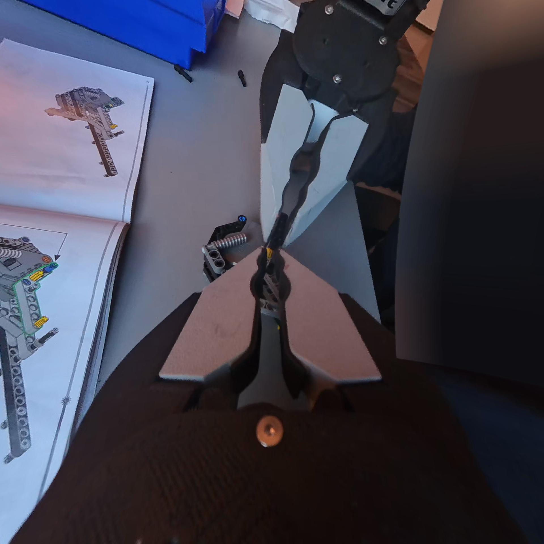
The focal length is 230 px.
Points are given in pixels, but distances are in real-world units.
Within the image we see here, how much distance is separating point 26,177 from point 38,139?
42 mm

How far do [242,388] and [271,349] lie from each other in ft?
0.348

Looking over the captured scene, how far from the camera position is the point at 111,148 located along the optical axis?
203 millimetres

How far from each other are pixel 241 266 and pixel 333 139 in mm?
112

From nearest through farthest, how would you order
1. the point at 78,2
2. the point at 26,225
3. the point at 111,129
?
the point at 26,225
the point at 111,129
the point at 78,2

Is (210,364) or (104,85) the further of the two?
(104,85)

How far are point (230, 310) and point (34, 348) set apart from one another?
0.406 feet

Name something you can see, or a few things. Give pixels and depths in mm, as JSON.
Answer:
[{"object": "blue bin", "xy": [141, 26], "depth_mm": 251}]

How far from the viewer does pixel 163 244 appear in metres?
0.185

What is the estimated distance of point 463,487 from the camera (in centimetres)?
4.5

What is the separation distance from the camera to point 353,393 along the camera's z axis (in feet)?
0.200

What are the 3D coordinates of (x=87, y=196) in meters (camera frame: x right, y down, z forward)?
(-0.142, -0.058, 0.176)

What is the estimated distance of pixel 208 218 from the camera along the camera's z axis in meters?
0.209

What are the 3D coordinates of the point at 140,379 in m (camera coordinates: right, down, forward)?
(-0.037, 0.030, 0.064)

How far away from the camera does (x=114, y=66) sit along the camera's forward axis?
248mm

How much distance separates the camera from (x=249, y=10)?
41.4 centimetres

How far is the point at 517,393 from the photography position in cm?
15.6

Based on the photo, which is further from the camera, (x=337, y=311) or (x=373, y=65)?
(x=373, y=65)
